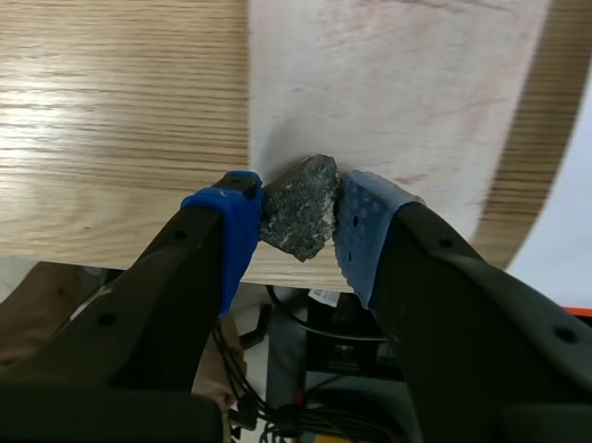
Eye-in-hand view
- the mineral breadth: 2.2 centimeters.
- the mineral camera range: 14.1 centimeters.
